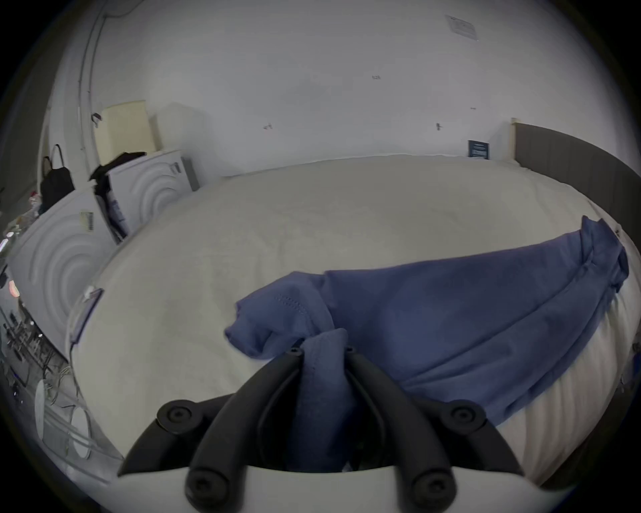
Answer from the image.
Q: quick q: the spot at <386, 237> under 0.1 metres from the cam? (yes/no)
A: no
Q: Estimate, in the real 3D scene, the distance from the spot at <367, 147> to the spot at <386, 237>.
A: 0.925 metres
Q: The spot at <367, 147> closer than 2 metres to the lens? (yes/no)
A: yes
